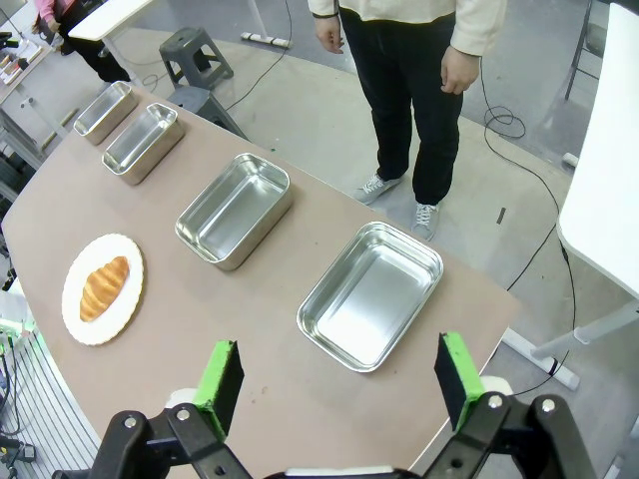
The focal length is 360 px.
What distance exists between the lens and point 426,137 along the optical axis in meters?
1.105

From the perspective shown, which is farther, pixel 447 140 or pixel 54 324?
pixel 447 140

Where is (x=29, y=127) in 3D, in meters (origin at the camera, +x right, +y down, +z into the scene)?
(-3.005, -1.239, 2.699)

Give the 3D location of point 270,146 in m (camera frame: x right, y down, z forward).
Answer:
(-0.274, -0.552, 1.908)

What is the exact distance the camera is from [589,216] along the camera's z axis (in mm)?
482

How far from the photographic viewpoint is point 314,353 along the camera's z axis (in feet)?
1.590

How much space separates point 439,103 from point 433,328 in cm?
72.2

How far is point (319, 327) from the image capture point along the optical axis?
0.497 metres

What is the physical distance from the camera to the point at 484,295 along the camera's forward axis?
0.471 m

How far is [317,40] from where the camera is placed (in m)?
2.266

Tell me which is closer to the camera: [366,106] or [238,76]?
[366,106]

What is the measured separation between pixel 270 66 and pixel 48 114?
1.667m

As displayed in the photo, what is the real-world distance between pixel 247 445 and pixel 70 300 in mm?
457

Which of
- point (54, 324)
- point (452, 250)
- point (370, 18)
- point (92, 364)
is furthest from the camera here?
point (452, 250)

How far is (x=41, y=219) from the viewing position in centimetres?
74.5

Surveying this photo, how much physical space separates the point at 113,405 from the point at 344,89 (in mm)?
1982

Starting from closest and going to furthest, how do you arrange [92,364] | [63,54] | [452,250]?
[92,364] < [452,250] < [63,54]

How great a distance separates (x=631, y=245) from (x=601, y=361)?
39.29 inches

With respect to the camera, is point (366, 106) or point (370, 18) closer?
point (370, 18)

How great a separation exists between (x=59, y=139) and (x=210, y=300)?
294.0 cm

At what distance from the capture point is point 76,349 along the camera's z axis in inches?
22.10

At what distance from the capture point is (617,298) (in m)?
1.172

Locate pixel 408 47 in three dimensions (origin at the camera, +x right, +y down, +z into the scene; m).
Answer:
(0.216, -0.487, 0.769)
